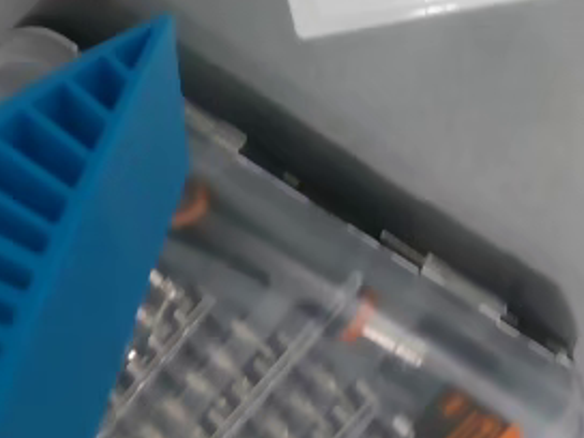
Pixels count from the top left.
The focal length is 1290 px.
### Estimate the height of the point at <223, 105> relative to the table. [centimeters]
0.0 cm

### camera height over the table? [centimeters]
28.5 cm

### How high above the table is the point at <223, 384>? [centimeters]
2.2 cm

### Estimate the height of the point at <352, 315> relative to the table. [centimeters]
2.1 cm

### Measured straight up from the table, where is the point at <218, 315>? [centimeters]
2.1 cm

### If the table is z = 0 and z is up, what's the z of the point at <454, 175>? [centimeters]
0.0 cm

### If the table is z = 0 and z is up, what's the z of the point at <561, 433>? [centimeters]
2.5 cm

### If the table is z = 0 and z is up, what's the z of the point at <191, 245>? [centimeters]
2.1 cm

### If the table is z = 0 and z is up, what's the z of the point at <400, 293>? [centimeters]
1.8 cm

